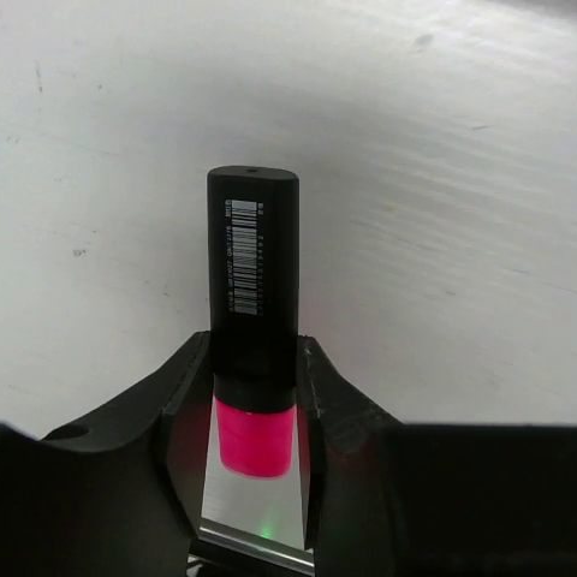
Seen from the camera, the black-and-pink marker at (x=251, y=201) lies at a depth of twelve centimetres.
